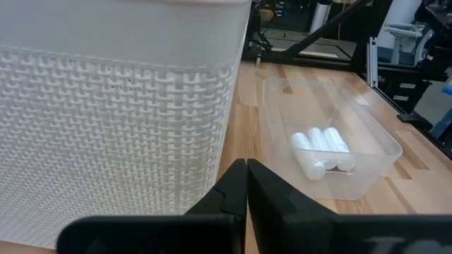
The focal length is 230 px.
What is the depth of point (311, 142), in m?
0.36
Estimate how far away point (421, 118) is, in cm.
48.4
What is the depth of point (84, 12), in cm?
8.7
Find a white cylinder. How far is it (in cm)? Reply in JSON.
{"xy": [313, 166], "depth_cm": 30.6}
